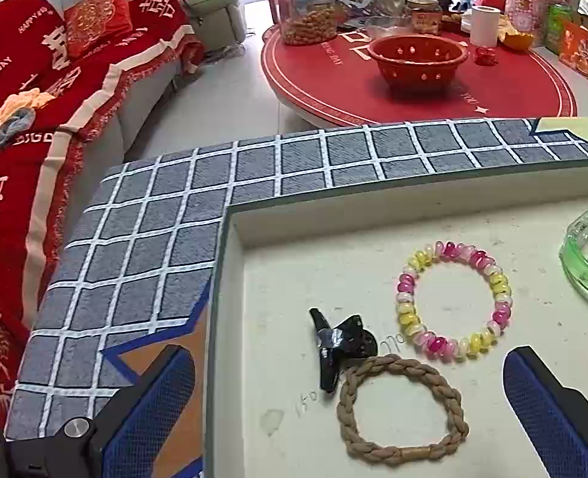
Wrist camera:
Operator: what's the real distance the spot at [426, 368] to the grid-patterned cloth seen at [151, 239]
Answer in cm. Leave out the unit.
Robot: 21.2
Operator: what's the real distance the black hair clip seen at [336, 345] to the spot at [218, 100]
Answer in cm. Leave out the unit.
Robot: 181.0
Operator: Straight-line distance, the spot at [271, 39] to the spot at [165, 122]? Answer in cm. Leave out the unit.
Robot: 92.0
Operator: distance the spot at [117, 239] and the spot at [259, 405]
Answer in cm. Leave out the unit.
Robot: 18.6
